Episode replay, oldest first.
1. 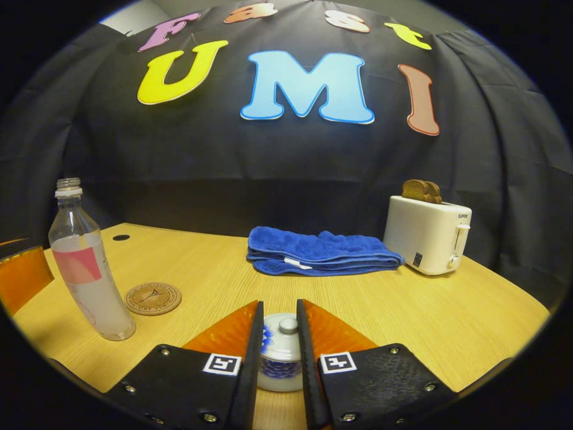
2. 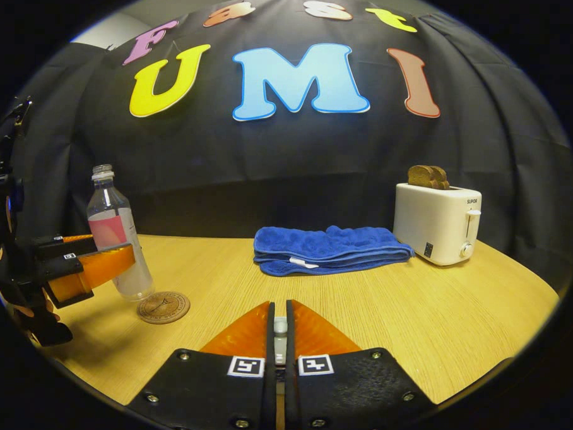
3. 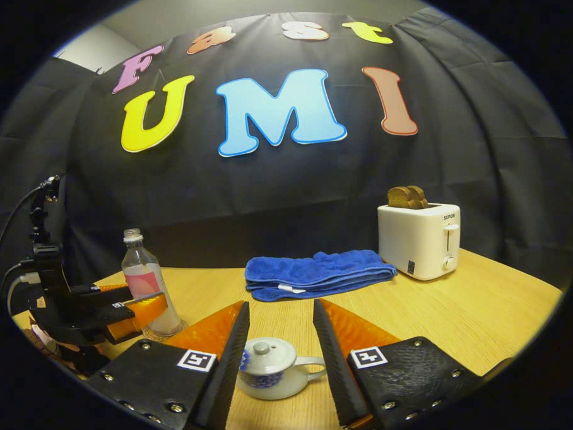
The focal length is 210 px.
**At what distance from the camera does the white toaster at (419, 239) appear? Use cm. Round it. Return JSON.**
{"answer_cm": 33}

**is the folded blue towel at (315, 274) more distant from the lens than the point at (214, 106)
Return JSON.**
{"answer": false}

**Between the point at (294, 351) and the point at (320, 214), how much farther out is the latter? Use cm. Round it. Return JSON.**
{"answer_cm": 44}

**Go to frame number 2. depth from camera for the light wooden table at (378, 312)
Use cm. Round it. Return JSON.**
{"answer_cm": 22}

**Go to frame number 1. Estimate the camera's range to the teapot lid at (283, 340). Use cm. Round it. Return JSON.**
{"answer_cm": 11}

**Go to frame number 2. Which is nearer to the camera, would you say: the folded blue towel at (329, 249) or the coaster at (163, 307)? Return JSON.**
{"answer": "coaster"}

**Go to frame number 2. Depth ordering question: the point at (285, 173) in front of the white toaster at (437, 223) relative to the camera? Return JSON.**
{"answer": false}

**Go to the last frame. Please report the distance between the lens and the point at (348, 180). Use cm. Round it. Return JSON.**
{"answer_cm": 57}

